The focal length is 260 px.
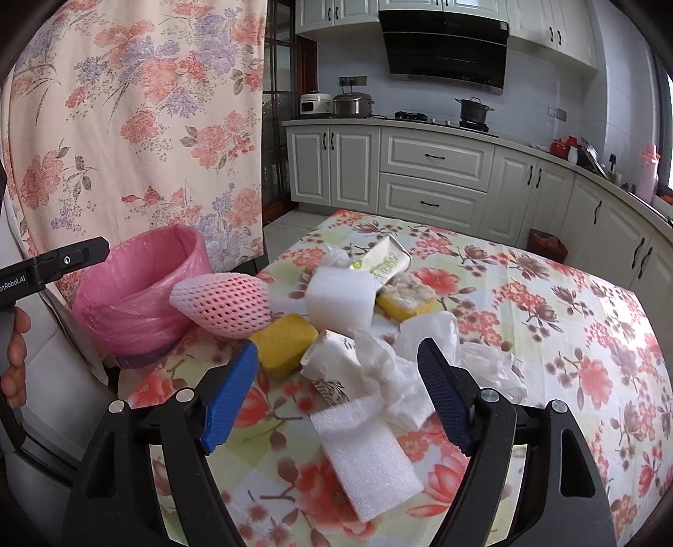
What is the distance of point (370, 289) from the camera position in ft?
0.867

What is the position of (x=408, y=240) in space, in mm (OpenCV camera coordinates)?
(130, -69, 468)

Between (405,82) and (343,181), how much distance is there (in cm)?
102.7

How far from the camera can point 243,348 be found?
0.338 feet

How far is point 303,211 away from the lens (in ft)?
7.130

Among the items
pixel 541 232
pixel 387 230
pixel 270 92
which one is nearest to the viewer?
pixel 387 230

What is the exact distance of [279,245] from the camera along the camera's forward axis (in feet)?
5.675

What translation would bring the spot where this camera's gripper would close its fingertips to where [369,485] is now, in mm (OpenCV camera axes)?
(21, 108, 8)

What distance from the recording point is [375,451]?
156 mm

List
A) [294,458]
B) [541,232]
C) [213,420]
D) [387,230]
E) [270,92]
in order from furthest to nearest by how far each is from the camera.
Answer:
1. [270,92]
2. [541,232]
3. [387,230]
4. [294,458]
5. [213,420]

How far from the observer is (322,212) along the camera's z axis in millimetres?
2070

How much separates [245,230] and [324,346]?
614 millimetres

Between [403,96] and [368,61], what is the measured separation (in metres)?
0.453

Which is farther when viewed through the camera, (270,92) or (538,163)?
(270,92)

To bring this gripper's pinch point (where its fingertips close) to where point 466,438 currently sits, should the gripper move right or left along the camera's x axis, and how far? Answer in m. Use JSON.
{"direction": "right", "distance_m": 0.038}

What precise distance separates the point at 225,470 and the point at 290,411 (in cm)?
8.7

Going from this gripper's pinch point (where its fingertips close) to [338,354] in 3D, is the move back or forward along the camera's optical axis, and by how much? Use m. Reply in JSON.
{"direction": "forward", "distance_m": 0.077}

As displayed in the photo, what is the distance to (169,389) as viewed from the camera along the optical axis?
22.6 centimetres

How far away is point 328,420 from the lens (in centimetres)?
15.2

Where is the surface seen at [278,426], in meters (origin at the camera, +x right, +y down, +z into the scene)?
(-0.054, 0.135, 0.205)

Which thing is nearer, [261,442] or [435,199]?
[261,442]

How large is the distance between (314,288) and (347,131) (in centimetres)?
166.0

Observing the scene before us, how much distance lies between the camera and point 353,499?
0.131 m

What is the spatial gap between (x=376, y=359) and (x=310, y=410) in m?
0.093

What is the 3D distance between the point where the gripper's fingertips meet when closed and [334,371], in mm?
82

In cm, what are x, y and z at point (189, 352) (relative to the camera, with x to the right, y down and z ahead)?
(-18.0, 9.0, 27.0)

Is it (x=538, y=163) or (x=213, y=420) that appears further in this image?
(x=538, y=163)
